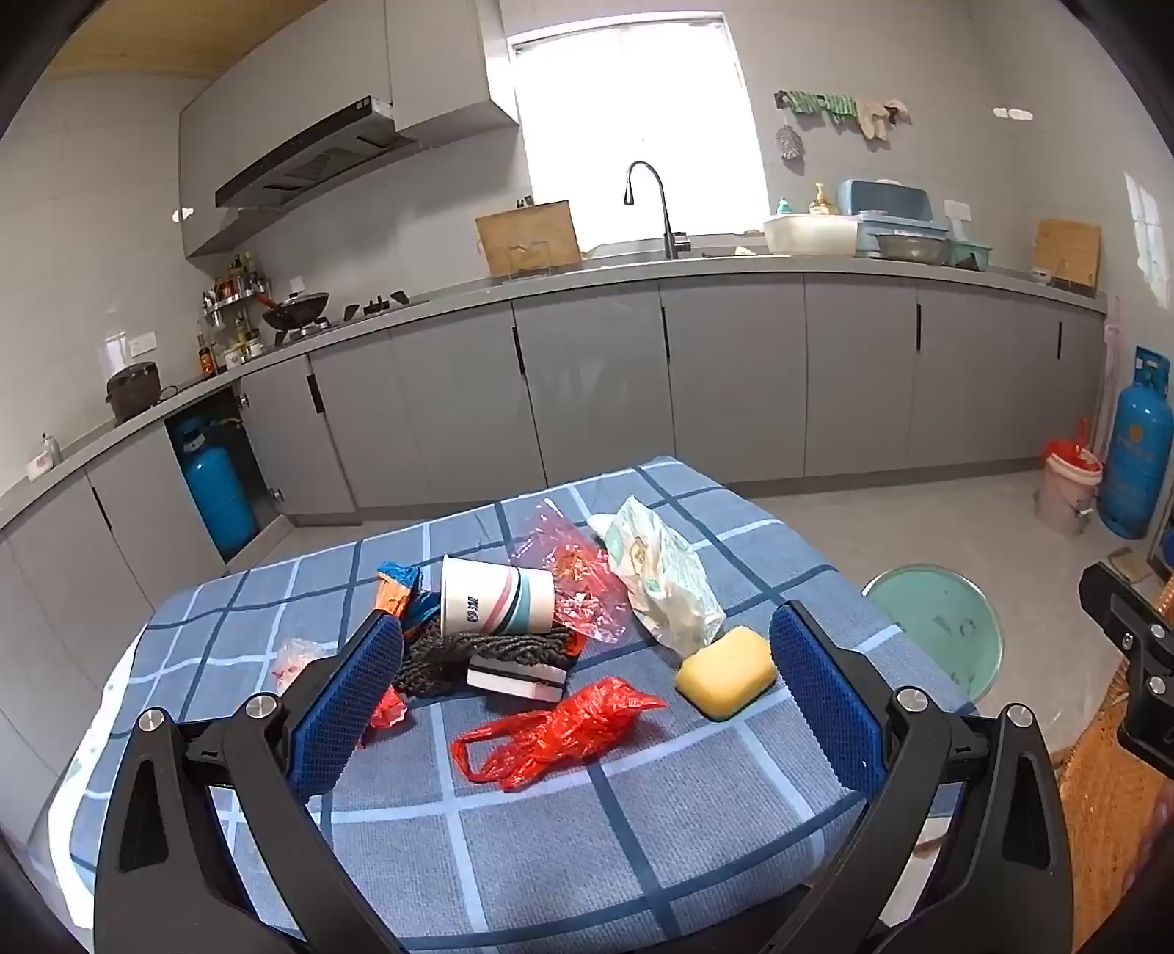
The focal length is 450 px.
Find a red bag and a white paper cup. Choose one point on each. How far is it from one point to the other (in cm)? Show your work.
Red bag: pixel (588, 720), depth ~ 27.1 cm
White paper cup: pixel (483, 597), depth ~ 32.4 cm
Gap in the image plane ~ 10.6 cm
Depth gap = 32.4 - 27.1 = 5.3 cm
Straight-line distance = sqrt(gap in the image plane**2 + depth gap**2) = sqrt(10.6**2 + 5.3**2) = 11.9 cm
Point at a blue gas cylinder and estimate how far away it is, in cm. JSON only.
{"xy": [210, 472], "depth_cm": 139.8}
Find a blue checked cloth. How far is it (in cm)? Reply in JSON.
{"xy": [698, 820], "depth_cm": 21.7}
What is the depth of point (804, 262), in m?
1.058
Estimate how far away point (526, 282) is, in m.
1.203
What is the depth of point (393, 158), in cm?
150.2
